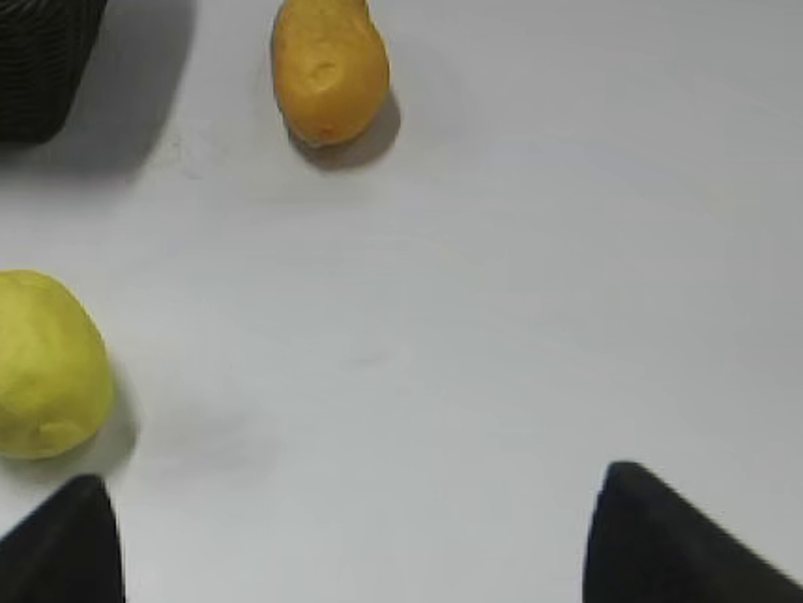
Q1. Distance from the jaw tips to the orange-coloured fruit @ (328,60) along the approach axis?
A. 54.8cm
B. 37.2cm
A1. B. 37.2cm

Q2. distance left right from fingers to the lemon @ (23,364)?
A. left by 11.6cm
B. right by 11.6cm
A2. A. left by 11.6cm

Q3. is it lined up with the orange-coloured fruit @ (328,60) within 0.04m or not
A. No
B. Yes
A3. B. Yes

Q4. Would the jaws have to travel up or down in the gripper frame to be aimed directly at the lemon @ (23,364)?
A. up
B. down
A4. B. down

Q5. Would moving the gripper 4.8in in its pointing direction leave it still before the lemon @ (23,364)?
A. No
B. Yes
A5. B. Yes

